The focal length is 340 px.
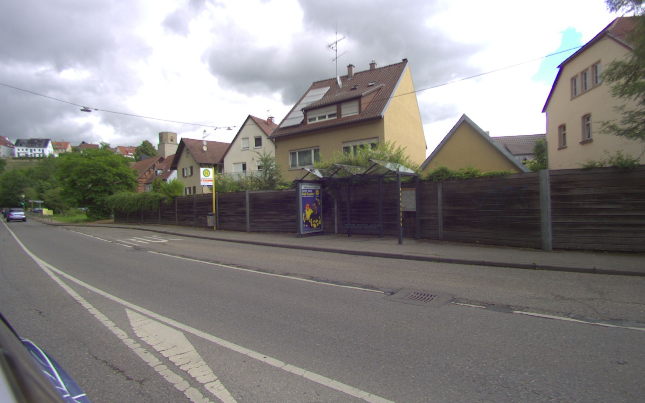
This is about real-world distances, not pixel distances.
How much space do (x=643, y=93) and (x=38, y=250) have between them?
20.6m

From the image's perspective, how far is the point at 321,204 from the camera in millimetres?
14560

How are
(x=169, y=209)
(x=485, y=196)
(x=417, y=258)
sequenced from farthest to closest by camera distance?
1. (x=169, y=209)
2. (x=485, y=196)
3. (x=417, y=258)

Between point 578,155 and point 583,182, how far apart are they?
1822cm

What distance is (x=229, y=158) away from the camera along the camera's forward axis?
38.5 meters

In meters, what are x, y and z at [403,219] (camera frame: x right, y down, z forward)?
(3.21, 0.68, 12.44)

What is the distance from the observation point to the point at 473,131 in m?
18.9

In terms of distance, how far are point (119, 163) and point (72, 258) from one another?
25254 millimetres

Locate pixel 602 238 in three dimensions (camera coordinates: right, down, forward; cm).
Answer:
(694, 91, 816)

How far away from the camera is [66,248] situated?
47.7 feet

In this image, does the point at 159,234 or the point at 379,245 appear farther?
the point at 159,234

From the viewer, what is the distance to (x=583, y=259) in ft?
24.2

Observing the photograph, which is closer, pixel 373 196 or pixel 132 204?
pixel 373 196

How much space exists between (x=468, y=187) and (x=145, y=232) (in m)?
19.9

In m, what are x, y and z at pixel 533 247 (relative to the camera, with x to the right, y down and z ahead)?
(5.83, 1.23, 9.06)

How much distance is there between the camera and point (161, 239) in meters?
17.6

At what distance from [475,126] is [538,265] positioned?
13.2 meters

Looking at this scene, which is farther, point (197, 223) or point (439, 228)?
point (197, 223)

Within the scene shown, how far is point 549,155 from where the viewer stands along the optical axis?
2626 cm

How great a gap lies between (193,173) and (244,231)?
28711 millimetres

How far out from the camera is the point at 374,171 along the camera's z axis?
1221 cm

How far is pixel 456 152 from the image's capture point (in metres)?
19.4

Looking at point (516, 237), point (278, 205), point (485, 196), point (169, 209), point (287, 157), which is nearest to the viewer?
point (516, 237)
